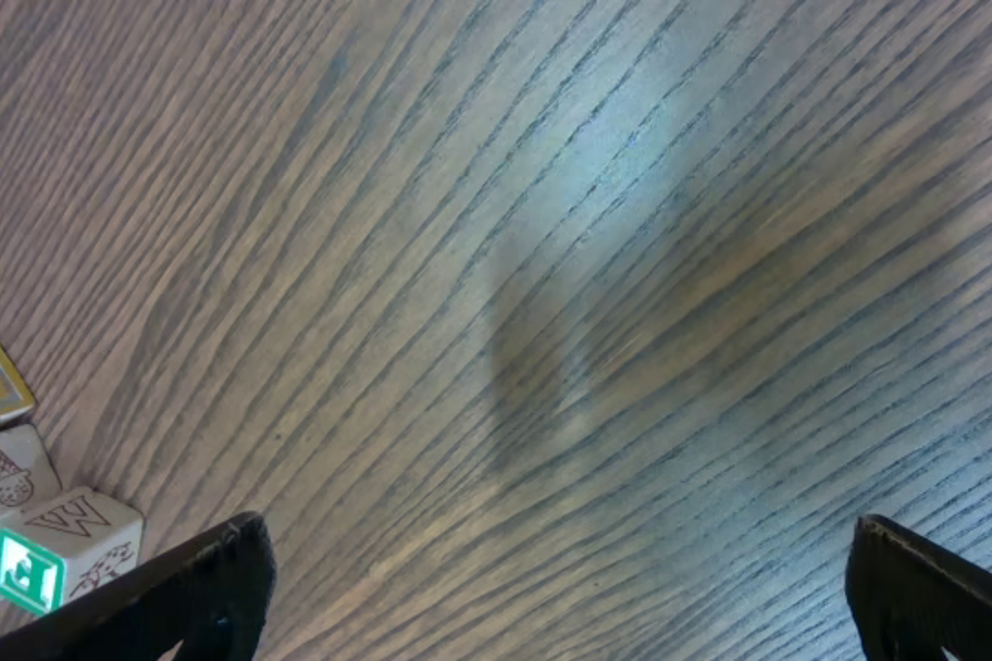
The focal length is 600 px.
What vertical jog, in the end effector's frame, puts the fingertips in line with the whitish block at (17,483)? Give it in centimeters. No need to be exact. 8 centimetres down.
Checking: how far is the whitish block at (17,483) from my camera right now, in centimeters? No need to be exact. 23 centimetres.
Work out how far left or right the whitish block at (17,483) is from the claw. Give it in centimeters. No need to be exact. 21 centimetres to the left.
